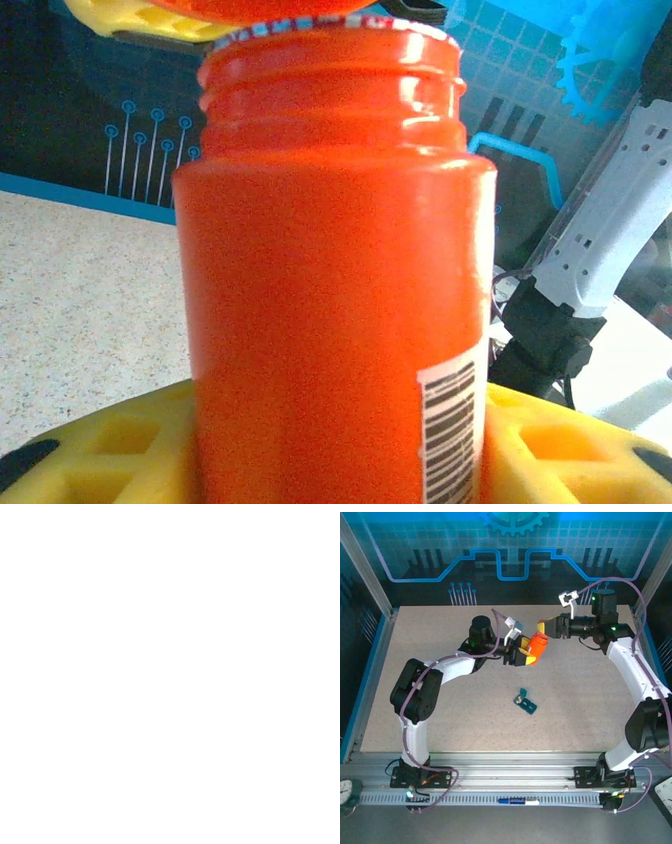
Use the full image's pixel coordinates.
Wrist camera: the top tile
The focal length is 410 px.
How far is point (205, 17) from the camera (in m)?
0.09
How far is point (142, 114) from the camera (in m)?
0.55
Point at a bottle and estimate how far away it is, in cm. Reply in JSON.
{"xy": [331, 273], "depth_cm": 4.9}
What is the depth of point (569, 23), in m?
0.59
